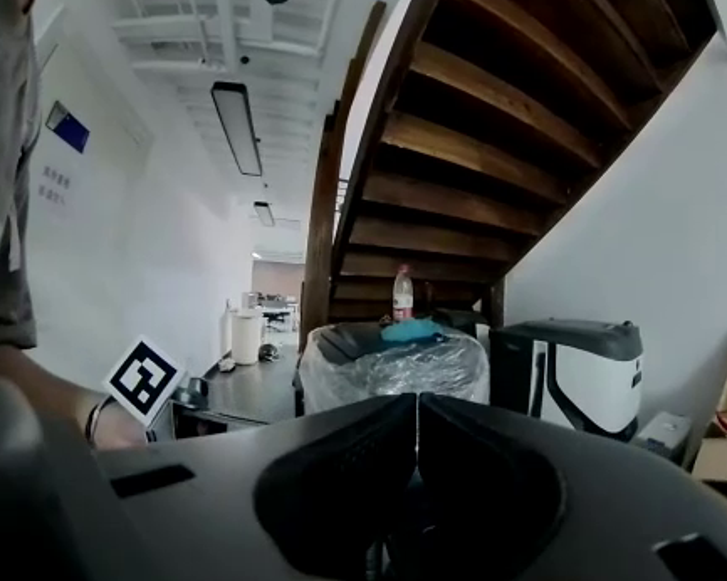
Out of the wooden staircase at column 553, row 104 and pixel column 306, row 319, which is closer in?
the wooden staircase at column 553, row 104

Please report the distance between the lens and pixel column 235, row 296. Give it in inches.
179.1 inches

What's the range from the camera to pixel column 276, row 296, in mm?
5827 millimeters

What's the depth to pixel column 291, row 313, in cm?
584.3 centimeters

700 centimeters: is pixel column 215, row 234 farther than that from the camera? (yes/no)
no

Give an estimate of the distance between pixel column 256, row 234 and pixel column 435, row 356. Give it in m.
5.296 meters

